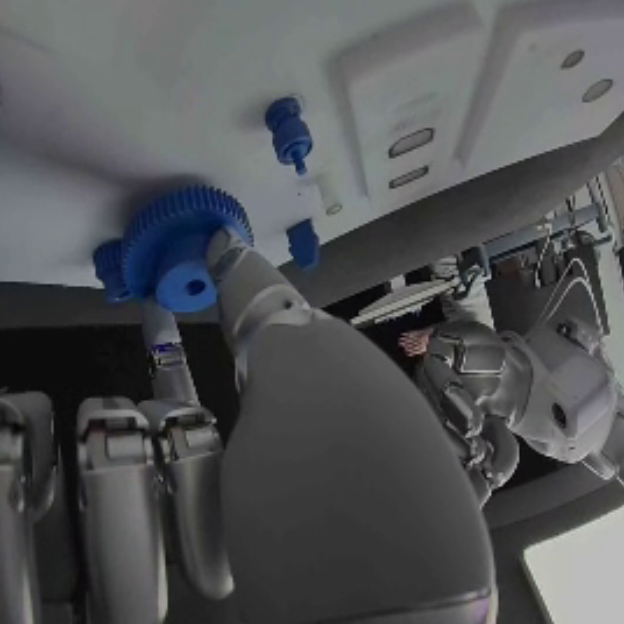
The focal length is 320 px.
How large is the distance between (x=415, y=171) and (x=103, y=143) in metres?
0.156

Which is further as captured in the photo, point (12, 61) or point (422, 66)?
point (422, 66)

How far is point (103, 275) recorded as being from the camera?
0.125m

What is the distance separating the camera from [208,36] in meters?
0.067

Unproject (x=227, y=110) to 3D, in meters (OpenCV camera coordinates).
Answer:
(-0.026, -0.054, 0.095)

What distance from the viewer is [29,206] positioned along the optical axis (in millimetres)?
79

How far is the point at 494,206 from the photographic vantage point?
13.38 inches

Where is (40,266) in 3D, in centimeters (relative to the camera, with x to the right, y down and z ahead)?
(-12.5, -2.2, 11.2)

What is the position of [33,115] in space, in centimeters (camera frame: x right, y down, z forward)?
(-6.8, -4.5, 5.6)

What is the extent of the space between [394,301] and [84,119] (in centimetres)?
157.5

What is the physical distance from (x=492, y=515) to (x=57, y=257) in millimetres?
3127

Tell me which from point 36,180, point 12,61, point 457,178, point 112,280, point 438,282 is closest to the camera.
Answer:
point 12,61

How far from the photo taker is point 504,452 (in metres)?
0.209

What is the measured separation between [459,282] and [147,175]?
5.068 feet

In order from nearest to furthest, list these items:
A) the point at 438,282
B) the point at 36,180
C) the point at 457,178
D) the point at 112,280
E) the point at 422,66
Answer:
the point at 36,180
the point at 422,66
the point at 112,280
the point at 457,178
the point at 438,282

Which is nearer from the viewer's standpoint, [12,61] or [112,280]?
[12,61]

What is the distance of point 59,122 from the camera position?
0.206ft

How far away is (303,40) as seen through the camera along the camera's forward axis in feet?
0.267

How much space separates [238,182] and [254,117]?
1.42 inches

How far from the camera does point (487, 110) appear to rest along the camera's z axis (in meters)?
0.133

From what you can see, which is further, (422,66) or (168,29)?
(422,66)

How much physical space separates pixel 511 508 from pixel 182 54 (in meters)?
3.192

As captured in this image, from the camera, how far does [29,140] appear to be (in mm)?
60
